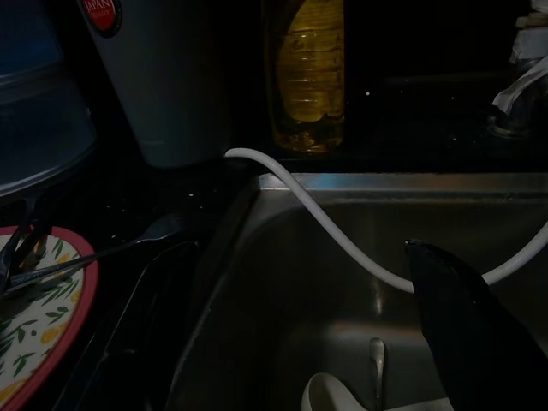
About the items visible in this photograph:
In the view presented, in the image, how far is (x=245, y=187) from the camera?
370 mm

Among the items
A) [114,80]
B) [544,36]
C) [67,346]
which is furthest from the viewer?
[114,80]

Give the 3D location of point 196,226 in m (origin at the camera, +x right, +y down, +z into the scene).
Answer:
(-0.064, 0.023, 0.298)

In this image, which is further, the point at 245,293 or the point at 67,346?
the point at 245,293

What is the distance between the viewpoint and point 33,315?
0.205 m

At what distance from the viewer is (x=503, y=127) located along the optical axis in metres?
0.351

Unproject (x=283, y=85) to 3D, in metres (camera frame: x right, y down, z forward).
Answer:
(0.014, -0.125, 0.382)

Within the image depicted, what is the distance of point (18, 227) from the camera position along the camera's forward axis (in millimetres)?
283

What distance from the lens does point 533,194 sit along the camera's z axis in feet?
1.050

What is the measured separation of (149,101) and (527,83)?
1.131 feet

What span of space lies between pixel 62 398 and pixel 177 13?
1.096 feet

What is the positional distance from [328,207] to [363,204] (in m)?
0.036

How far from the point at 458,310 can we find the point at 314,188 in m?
0.292

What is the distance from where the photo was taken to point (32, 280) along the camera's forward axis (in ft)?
0.749

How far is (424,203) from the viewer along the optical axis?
13.48 inches

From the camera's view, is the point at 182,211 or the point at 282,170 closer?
the point at 182,211

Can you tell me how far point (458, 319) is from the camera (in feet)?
0.261

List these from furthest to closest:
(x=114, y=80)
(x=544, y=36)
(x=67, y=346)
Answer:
1. (x=114, y=80)
2. (x=544, y=36)
3. (x=67, y=346)

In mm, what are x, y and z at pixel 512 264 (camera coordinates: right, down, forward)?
(229, 62, 329)

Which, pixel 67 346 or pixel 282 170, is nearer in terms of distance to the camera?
pixel 67 346

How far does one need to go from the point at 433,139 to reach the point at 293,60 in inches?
6.83

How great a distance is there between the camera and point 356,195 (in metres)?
0.358

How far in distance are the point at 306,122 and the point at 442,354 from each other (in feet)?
1.077
